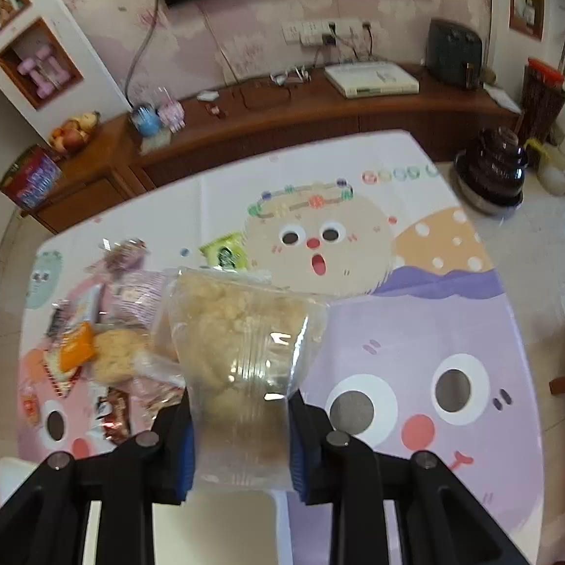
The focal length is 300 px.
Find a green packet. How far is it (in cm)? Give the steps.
Pixel: (224, 253)
Endpoints: (205, 257), (243, 250)
Apparent span = √((243 - 205)² + (257 - 250)²) = 39 px
Real span ≈ 4.3 cm
Distance = focal length · real span / apparent span = 300 · 4.3 / 39 = 33.1 cm
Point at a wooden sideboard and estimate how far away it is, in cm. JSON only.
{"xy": [262, 118], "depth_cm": 89.8}
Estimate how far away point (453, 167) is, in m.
1.02
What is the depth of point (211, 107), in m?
1.02
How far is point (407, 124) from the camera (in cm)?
86.3
